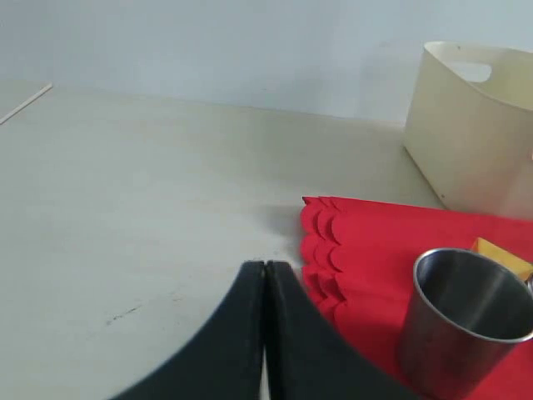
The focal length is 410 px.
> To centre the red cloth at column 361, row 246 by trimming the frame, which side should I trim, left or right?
left
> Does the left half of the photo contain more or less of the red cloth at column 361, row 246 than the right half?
less
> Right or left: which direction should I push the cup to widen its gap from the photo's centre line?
right
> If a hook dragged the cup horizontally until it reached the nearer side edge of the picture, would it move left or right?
right
